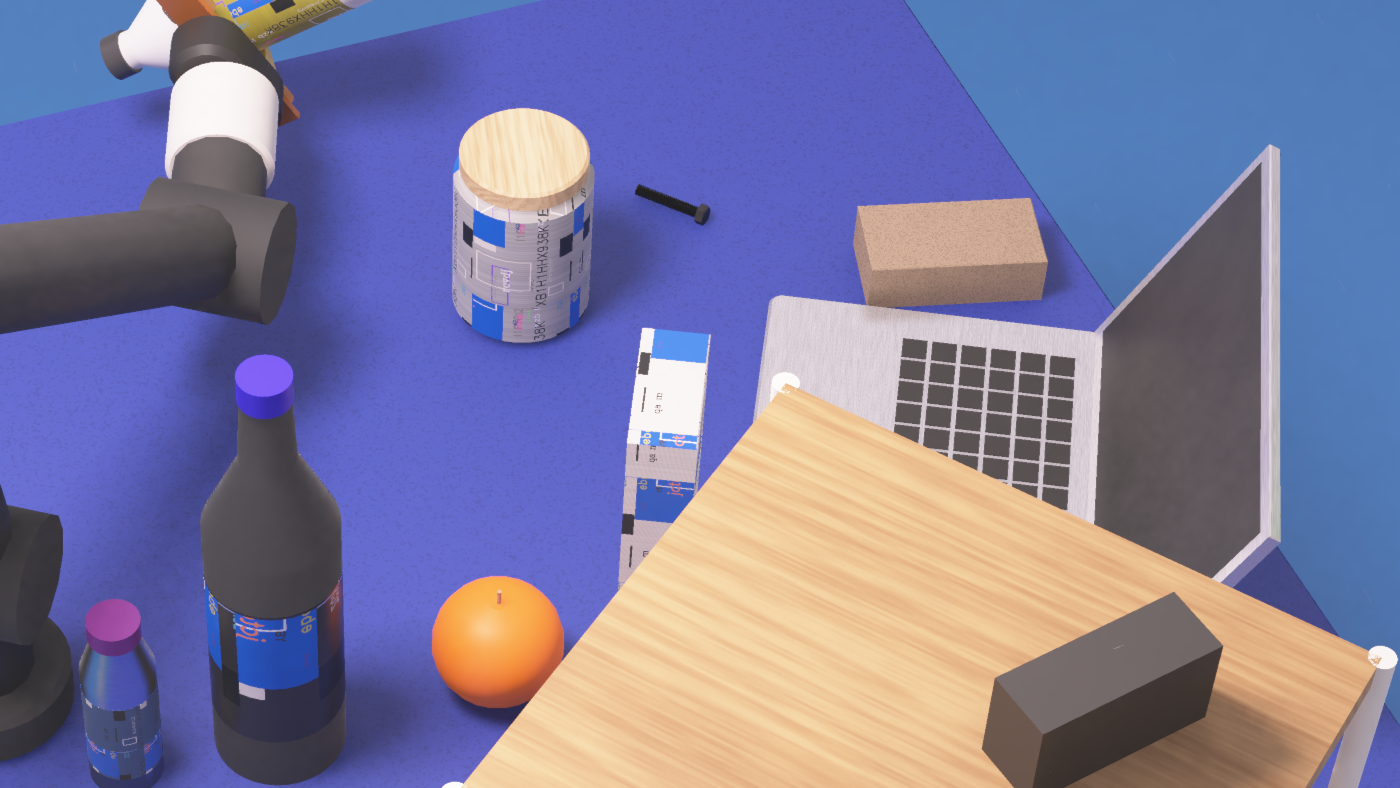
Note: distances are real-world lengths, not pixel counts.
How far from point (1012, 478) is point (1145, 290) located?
154 mm

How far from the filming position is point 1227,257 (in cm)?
219.9

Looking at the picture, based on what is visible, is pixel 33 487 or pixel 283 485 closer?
pixel 283 485

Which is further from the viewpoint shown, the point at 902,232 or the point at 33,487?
the point at 902,232

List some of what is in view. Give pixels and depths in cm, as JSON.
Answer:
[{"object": "block", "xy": [1102, 696], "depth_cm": 131.4}, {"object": "box", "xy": [949, 253], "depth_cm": 235.0}]

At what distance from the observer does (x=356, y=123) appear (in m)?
2.455

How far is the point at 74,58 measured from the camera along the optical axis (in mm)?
3598

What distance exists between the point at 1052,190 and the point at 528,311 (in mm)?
1340

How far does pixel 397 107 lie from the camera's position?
2.469m

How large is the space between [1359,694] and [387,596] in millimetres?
909

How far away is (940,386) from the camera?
7.547 feet

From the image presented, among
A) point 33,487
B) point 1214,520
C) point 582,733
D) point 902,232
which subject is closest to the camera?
point 582,733

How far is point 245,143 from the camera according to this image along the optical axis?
221.6cm

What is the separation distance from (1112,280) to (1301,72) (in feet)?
1.244

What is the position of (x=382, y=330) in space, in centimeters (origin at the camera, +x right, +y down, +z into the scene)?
(-20.3, -4.1, 232.4)

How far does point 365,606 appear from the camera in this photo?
2.168 m

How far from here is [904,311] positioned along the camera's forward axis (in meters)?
2.346

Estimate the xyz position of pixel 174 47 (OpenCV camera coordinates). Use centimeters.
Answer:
(-32.8, -21.6, 226.3)
